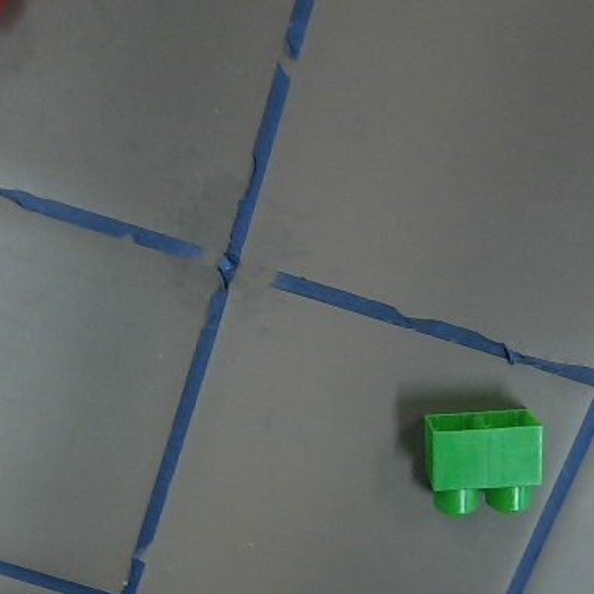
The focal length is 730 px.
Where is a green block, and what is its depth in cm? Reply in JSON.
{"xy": [484, 460], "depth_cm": 42.1}
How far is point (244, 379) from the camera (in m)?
0.451
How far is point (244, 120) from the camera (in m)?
0.412
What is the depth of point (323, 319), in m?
0.439
